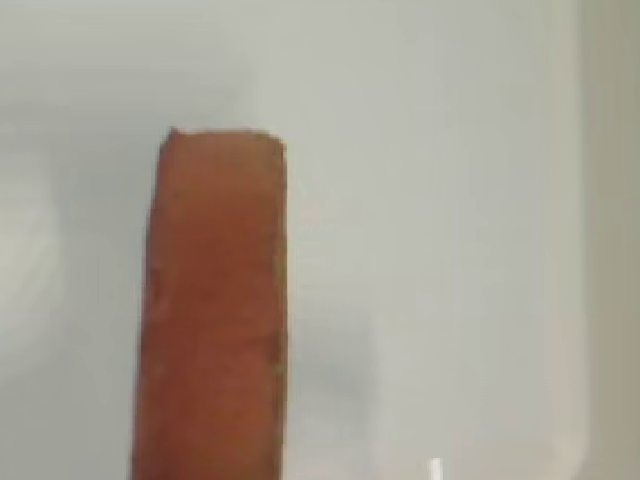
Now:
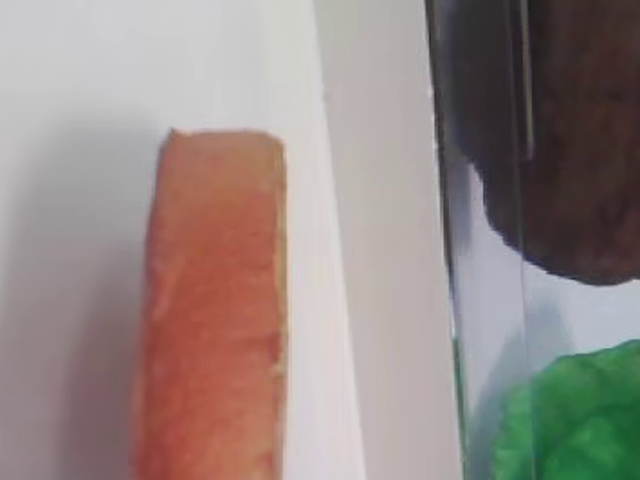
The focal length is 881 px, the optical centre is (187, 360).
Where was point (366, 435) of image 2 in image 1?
[585, 254]
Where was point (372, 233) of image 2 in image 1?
[600, 91]
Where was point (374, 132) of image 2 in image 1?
[606, 14]
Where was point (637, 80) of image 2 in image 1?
out of view
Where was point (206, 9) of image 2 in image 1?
out of view
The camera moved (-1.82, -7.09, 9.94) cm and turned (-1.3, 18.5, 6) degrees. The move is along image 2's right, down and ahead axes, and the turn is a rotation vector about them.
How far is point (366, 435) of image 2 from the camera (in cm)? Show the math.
Same point in image 1: (585, 254)
Lens distortion: small
With the camera's turn undone = (585, 254) rotated by (1.3, -18.5, -6) degrees = (265, 220)
Parallax in y = 220 - 435 = -215 px
Pixels from centre = 220 - 360 = -140 px
Depth = (focal length * move down - pixels from centre * move ahead) / parallax = (881 * (-7.09) - (-140) * 9.94) / (-215) = (-6246.29 - (-1391.6)) / (-215) = -4854.69 / (-215) = 22.6 cm
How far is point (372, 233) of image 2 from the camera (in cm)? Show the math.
Same point in image 1: (600, 91)
Lens distortion: small
With the camera's turn undone = (600, 91) rotated by (1.3, -18.5, -6) degrees = (263, 68)
Parallax in y = 68 - 233 = -165 px
Pixels from centre = 68 - 360 = -292 px
Depth = (focal length * move down - pixels from centre * move ahead) / parallax = (881 * (-7.09) - (-292) * 9.94) / (-165) = (-6246.29 - (-2902.48)) / (-165) = -3343.81 / (-165) = 20.3 cm
